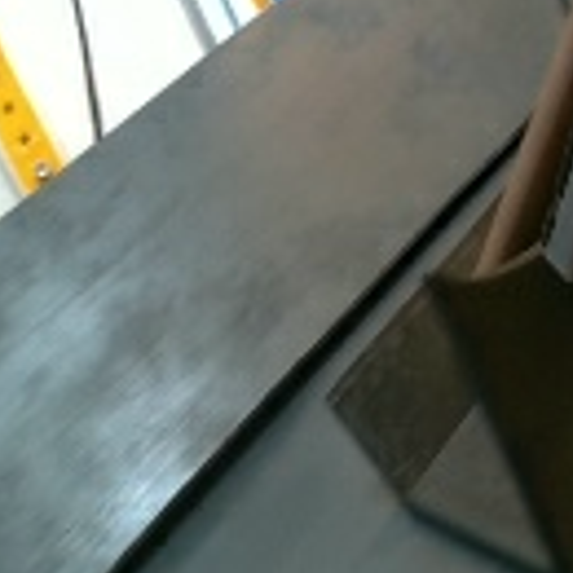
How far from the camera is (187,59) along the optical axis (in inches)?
22.97

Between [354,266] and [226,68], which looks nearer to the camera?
[354,266]

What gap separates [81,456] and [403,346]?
7.68 inches

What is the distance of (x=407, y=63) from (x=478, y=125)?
0.212 feet

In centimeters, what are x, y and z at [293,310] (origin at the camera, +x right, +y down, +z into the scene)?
(0.5, 1.0, 39.7)

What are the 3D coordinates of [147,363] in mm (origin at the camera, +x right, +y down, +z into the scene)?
(-75, 31, 394)

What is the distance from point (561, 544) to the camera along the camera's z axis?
6.41 inches

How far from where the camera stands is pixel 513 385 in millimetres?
158

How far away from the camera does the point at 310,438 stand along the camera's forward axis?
33.4 centimetres

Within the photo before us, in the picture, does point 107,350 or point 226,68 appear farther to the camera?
point 226,68

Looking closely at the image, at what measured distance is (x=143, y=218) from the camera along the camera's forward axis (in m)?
0.441

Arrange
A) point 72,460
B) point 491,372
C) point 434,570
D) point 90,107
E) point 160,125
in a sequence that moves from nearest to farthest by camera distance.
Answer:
point 491,372, point 434,570, point 72,460, point 160,125, point 90,107

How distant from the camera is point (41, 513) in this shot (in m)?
0.364

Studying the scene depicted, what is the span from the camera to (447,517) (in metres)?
0.213

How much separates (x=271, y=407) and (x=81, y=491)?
0.099 metres

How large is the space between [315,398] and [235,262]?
89 millimetres

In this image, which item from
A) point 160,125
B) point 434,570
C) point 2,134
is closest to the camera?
point 434,570

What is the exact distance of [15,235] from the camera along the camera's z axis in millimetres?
447

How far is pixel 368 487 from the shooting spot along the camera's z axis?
27.0 centimetres

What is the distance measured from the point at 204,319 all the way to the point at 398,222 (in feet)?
0.401

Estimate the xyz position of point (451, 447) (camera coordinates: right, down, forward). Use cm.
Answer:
(5.7, 4.1, 23.8)

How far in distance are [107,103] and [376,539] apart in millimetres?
413

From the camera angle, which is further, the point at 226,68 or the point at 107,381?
the point at 226,68
